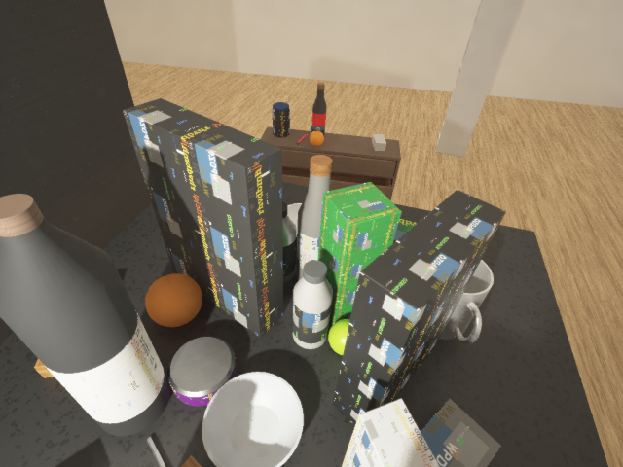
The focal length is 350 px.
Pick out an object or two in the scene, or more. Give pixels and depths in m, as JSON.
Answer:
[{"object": "can", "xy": [201, 369], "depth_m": 0.449}, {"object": "box", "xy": [409, 300], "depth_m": 0.267}, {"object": "bottle", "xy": [311, 305], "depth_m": 0.448}]

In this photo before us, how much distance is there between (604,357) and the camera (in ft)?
4.341

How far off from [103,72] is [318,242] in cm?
60.5

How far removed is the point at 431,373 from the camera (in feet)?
1.629

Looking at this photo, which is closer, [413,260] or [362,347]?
[413,260]

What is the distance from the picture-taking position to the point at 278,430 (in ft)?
1.401

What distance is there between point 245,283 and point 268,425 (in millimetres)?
177

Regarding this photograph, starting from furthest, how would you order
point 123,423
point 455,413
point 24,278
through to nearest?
point 455,413 > point 123,423 > point 24,278

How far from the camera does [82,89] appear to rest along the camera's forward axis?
0.695 m

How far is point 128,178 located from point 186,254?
46.5cm

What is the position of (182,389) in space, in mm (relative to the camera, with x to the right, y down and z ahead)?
(-158, 191, 428)

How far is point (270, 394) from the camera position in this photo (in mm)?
449

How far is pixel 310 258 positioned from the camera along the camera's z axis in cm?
55.8

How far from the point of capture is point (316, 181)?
480mm

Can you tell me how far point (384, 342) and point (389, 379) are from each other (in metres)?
0.048

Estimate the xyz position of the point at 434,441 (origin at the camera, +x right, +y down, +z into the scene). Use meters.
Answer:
(0.143, 0.241, 0.404)

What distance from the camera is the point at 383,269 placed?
0.950 feet

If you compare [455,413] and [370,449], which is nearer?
[370,449]
